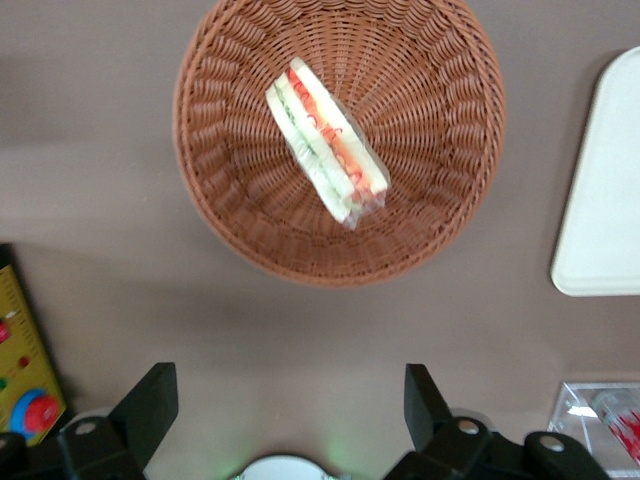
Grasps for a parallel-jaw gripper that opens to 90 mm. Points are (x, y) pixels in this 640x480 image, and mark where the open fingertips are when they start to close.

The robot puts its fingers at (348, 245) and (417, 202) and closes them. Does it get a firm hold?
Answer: No

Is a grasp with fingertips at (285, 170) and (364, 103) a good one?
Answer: Yes

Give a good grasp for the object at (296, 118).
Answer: [[307, 190], [376, 141]]

